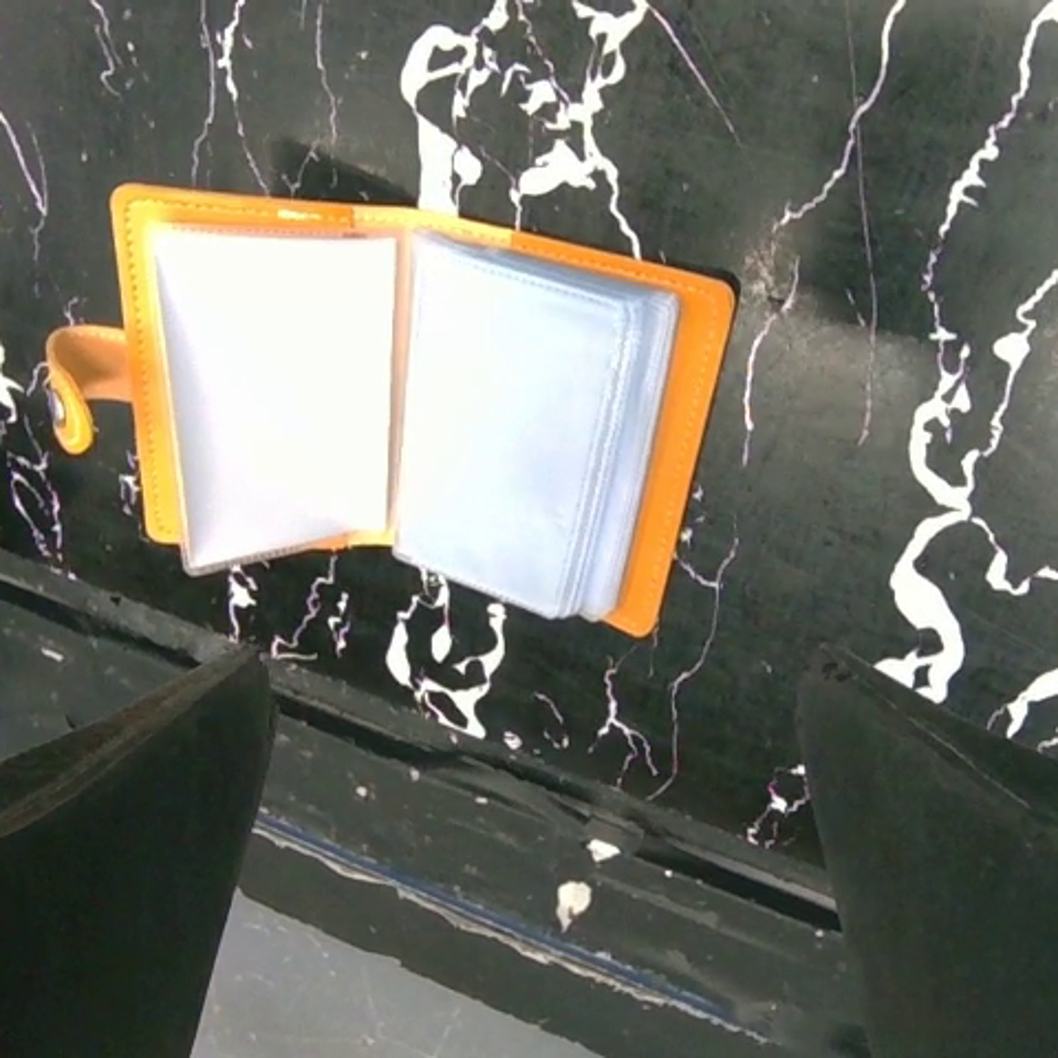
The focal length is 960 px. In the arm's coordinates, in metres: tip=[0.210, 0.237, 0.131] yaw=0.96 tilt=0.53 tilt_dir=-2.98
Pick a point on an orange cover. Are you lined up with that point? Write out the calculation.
Orange cover: pixel (104, 362)
Spot straight below the gripper: (699, 414)
Error right in the picture ~ -0.154 m
Error up in the picture ~ 0.007 m
Picture right, in the arm's axes = (cos(yaw), sin(yaw)) = (cos(0.96), sin(0.96)) = (0.574, 0.819)
Picture up, in the arm's axes = (-sin(yaw), cos(yaw)) = (-0.819, 0.574)
Move = error right * picture right + error up * picture up = -0.154 * (0.574, 0.819) + 0.007 * (-0.819, 0.574) = (-0.094, -0.122) m
Target = tip + move = (0.210, 0.237) + (-0.094, -0.122) = (0.116, 0.115) m
Length of the move = sqrt((-0.094)**2 + (-0.122)**2) = 0.154 m
Lined up (within 0.02 m)? 0.154 >= 0.02, so no
